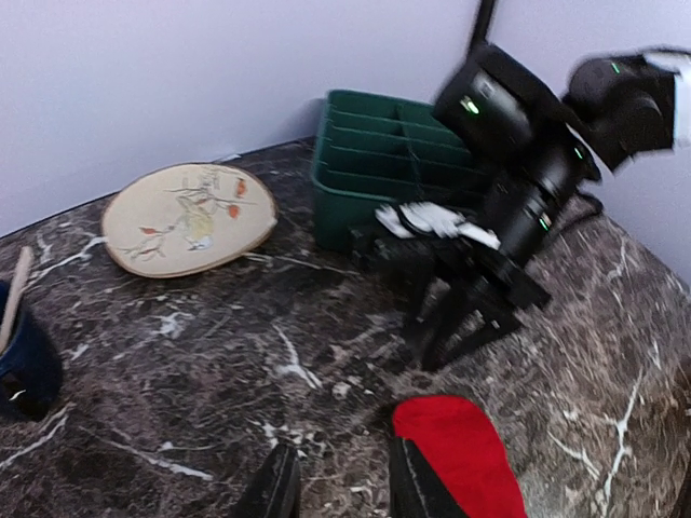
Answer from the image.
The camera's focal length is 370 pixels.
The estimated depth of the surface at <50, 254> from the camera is 13.5 in.
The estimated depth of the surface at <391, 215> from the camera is 9.3 in.
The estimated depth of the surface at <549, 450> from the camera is 10.1 in.
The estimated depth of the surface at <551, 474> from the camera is 9.5 in.
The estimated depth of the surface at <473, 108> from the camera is 8.2 in.
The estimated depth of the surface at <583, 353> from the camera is 13.2 in.
